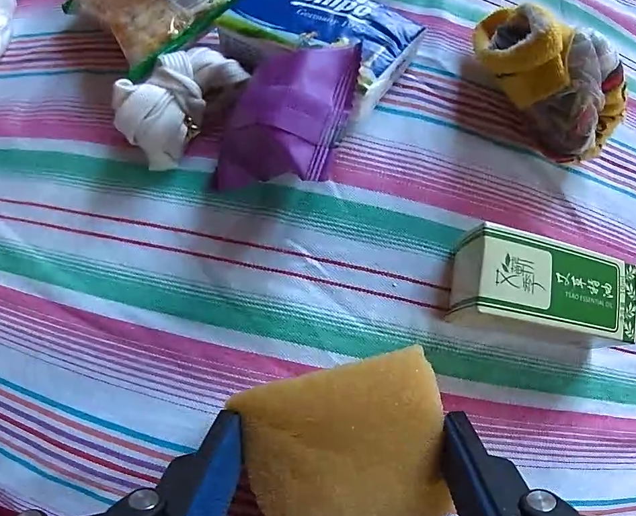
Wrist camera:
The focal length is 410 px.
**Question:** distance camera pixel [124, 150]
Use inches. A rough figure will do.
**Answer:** 7 inches

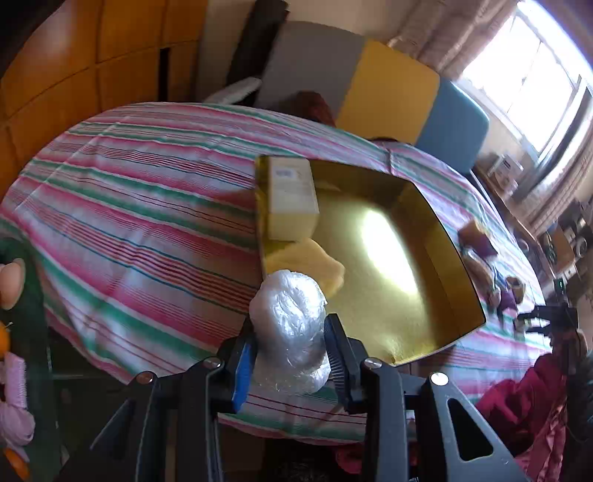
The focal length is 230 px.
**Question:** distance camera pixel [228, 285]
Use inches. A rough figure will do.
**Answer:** 9 inches

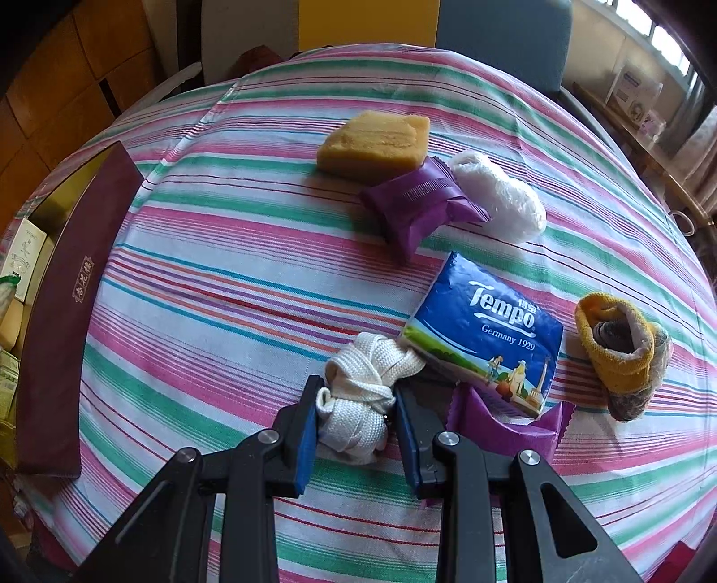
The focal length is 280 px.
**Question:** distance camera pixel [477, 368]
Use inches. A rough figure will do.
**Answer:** 4 inches

